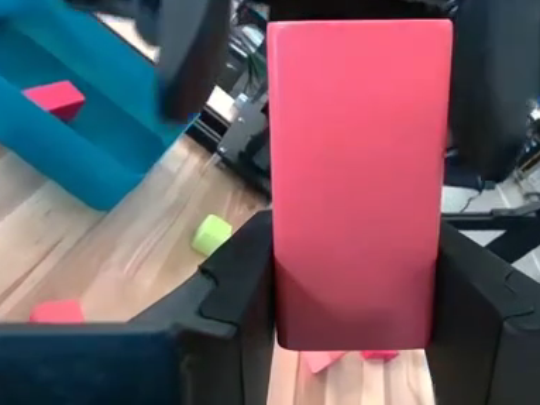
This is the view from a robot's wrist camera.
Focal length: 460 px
Operator: The small deep red block at pixel (57,312) is the target. Which way does the orange-red rectangular block at pixel (358,69) have to move in the image to reach it, right or left?
Robot: left
Operator: Does moving the orange-red rectangular block at pixel (358,69) to where the small deep red block at pixel (57,312) is mean moving it farther from the camera or closer to the camera?
Robot: farther
Operator: Would you say the orange-red rectangular block at pixel (358,69) is narrower than 5.4 centimeters? Reply YES or NO.
Robot: YES
